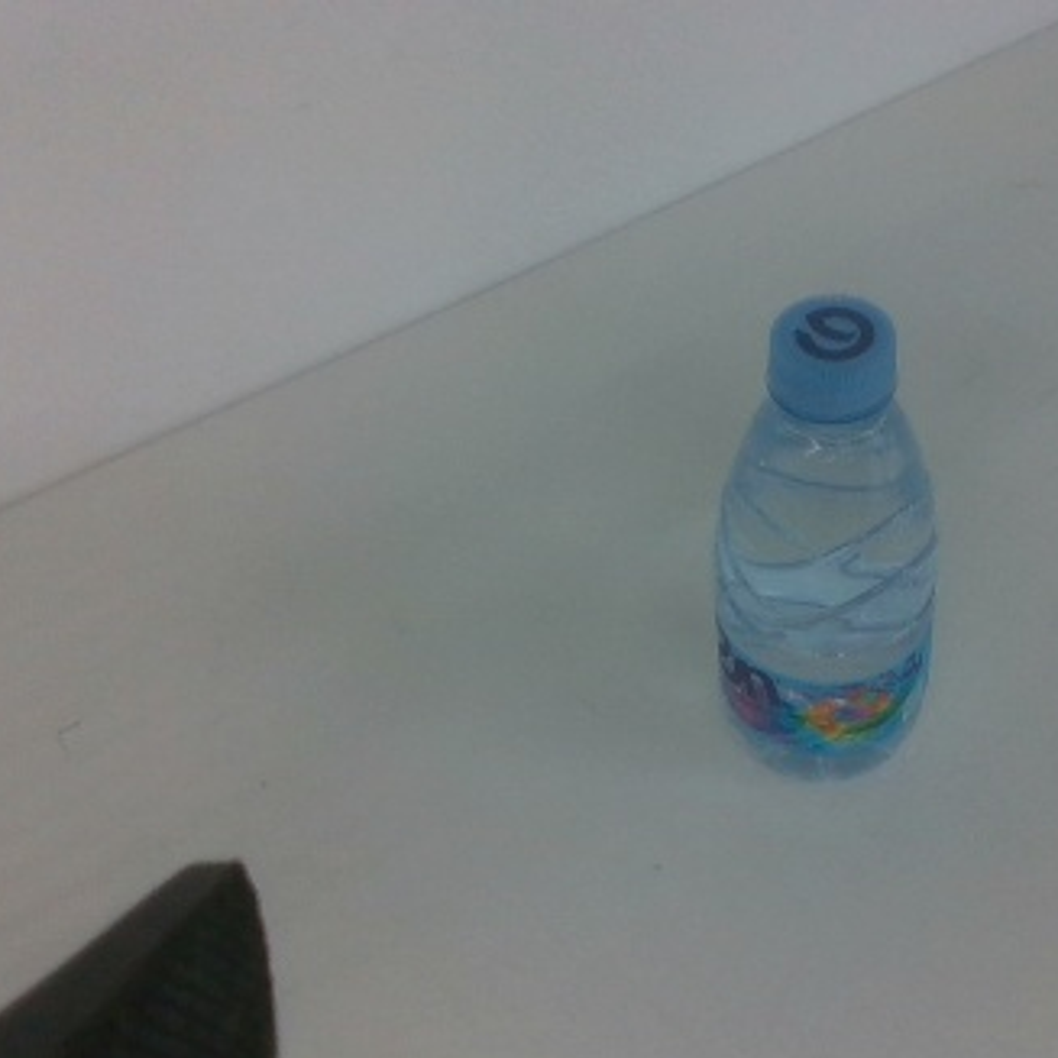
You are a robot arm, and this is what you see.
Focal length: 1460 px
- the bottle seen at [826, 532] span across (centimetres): 6.1
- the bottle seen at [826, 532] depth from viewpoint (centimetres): 37.8
